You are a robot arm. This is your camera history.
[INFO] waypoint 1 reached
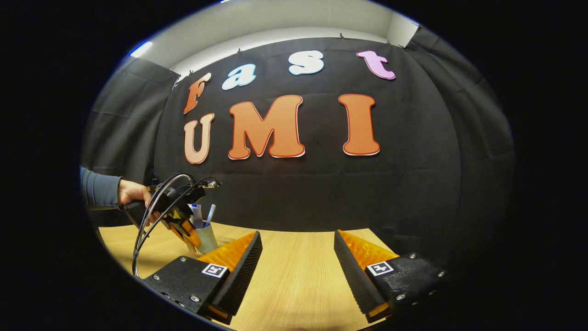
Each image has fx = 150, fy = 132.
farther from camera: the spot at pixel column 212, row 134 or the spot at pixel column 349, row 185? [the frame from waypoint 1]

the spot at pixel column 212, row 134

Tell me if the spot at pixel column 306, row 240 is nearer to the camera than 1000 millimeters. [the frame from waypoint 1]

yes

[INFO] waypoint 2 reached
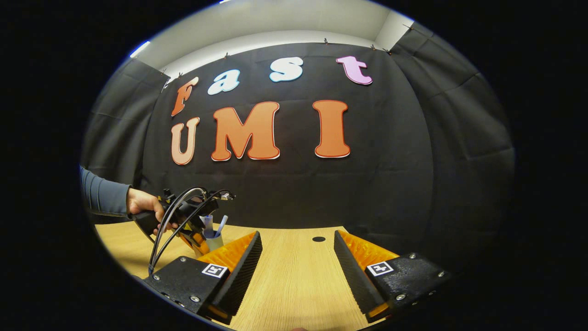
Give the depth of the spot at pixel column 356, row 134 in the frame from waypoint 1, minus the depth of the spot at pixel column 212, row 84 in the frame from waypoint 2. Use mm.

-145 millimeters

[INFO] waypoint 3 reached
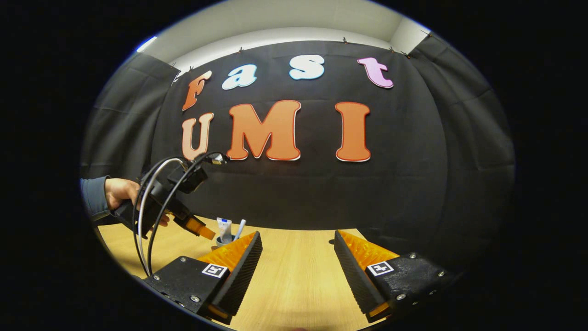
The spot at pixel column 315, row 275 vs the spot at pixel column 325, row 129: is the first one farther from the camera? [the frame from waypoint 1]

no

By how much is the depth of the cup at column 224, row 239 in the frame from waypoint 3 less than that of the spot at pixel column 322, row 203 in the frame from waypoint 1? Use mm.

230 millimeters

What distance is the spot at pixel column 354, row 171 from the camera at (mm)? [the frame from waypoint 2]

~633 millimeters

